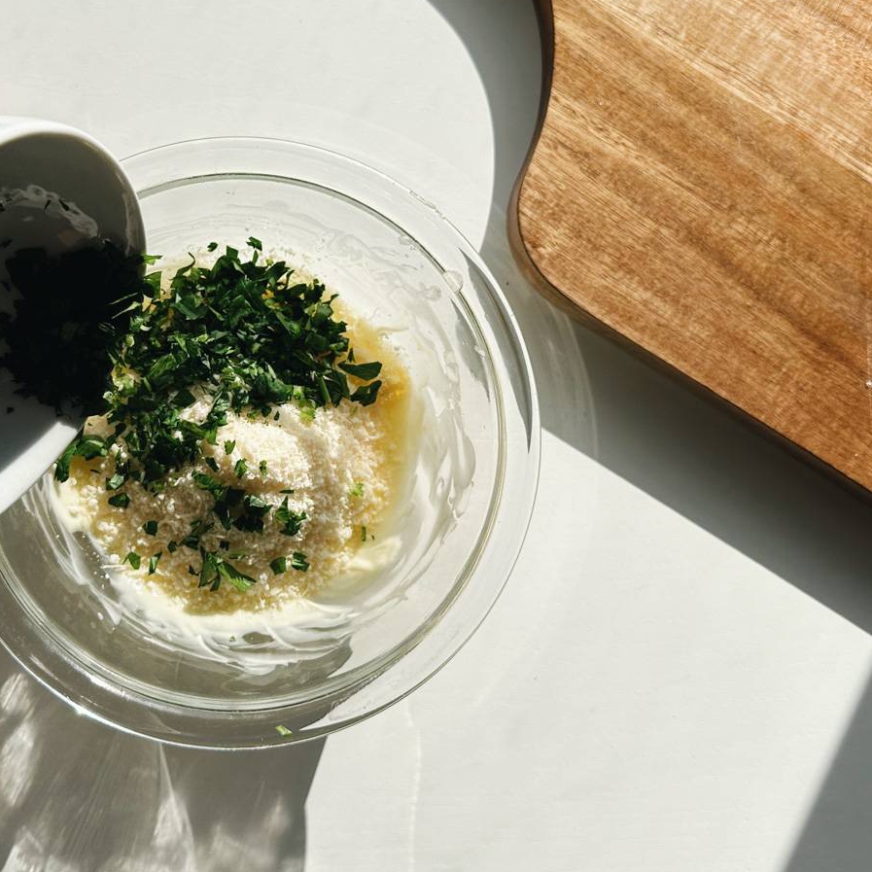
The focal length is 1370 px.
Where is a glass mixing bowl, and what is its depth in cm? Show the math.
Pixel: (426, 527)
Edges: (164, 737), (436, 210)
Size in the image = sqrt((436 - 164)**2 + (737 - 210)**2) = 593 px
True size ~ 16.6 cm
Depth = focal length * true size / size in the image = 1370 * 16.6 / 593 = 38.4 cm
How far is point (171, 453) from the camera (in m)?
0.36
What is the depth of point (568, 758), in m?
0.41
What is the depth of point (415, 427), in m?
0.39
